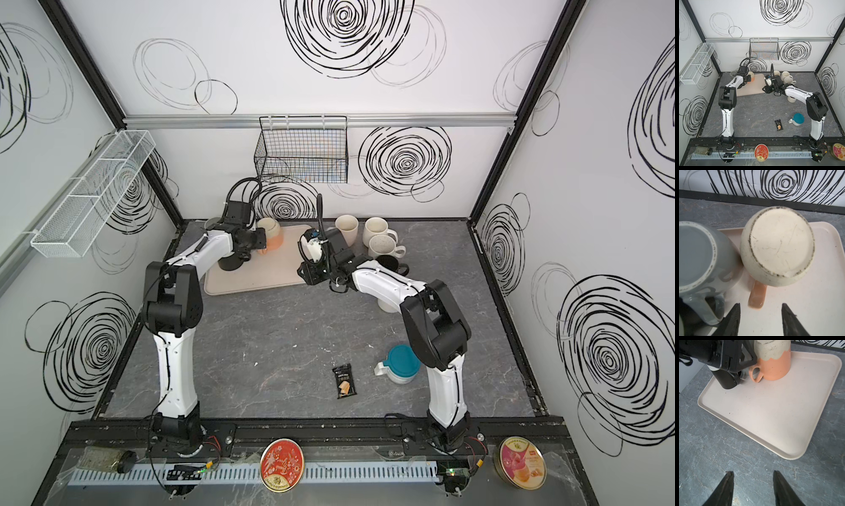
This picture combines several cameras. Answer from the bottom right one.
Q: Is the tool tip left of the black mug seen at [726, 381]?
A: No
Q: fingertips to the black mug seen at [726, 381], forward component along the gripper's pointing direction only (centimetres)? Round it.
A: 26
